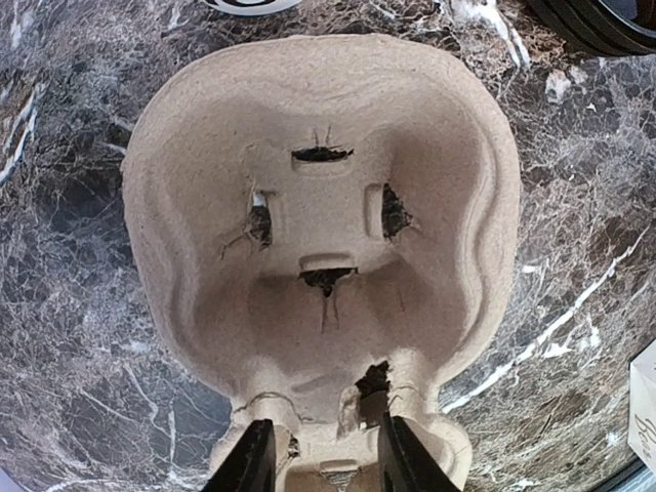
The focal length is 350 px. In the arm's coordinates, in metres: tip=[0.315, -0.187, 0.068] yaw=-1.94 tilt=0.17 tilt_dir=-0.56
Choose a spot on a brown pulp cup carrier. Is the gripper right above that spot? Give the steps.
Brown pulp cup carrier: at (322, 192)
Where the gripper would land: (326, 410)
Offset right in the picture ≈ 0.001 m
Offset up in the picture ≈ 0.063 m
Picture right, in the arm's axes = (cos(yaw), sin(yaw)) = (cos(-1.94), sin(-1.94)) = (-0.361, -0.933)
Picture up, in the arm's axes = (-sin(yaw), cos(yaw)) = (0.933, -0.361)
Move = offset right × picture right + offset up × picture up = 0.001 × (-0.361, -0.933) + 0.063 × (0.933, -0.361) = (0.058, -0.024) m
Target = tip + move = (0.315, -0.187) + (0.058, -0.024) = (0.373, -0.211) m
Distance to move = √(0.058² + (-0.024)²) = 0.063 m
Lined up (within 0.02 m)? 0.063 ≥ 0.02, so no
